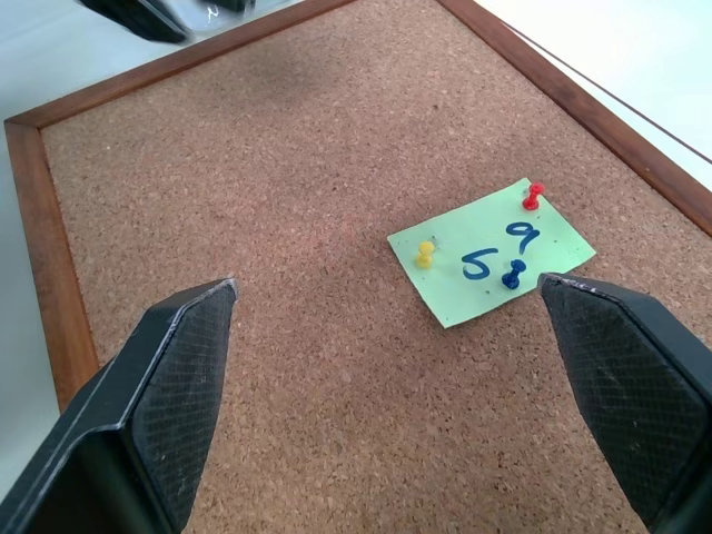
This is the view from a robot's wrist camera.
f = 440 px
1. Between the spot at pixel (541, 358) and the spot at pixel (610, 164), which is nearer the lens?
the spot at pixel (541, 358)
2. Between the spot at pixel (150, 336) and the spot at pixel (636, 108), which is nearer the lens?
the spot at pixel (150, 336)
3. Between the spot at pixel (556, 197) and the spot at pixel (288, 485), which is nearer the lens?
the spot at pixel (288, 485)
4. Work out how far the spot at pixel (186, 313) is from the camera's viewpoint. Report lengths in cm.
7.4 cm
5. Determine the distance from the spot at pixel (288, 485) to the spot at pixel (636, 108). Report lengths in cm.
25.9 cm
